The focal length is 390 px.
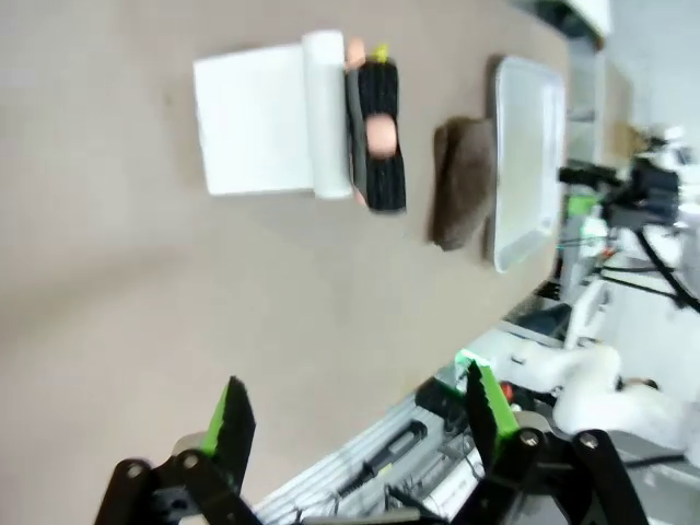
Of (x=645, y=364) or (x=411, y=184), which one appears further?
(x=645, y=364)

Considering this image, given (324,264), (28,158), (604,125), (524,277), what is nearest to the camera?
(28,158)

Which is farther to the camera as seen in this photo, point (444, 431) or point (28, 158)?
point (444, 431)

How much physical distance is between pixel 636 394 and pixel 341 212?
0.87 metres

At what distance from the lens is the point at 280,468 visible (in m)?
0.42

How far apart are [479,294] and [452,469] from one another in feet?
2.07

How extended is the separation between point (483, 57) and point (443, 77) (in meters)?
0.12

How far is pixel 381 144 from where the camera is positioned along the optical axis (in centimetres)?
18.7

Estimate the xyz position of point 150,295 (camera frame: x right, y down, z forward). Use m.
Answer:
(-0.156, 0.010, 0.271)

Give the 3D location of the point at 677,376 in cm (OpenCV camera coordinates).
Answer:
(325.4, 95.3, 299.4)

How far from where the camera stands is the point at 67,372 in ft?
0.76

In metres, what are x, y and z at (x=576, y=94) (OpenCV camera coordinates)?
(2.119, -1.819, 3.102)

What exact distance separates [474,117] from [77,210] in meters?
0.50

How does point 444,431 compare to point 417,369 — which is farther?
point 444,431

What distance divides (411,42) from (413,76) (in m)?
0.04

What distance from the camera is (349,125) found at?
240 millimetres

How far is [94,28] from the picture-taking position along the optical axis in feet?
0.59

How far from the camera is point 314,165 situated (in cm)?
25.3

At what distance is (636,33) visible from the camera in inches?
99.49

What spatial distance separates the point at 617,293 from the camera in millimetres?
3357

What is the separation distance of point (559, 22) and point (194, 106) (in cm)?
394.3

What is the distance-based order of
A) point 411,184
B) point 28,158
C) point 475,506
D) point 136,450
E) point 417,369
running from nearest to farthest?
point 475,506 < point 28,158 < point 136,450 < point 411,184 < point 417,369

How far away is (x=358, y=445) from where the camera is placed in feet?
2.58
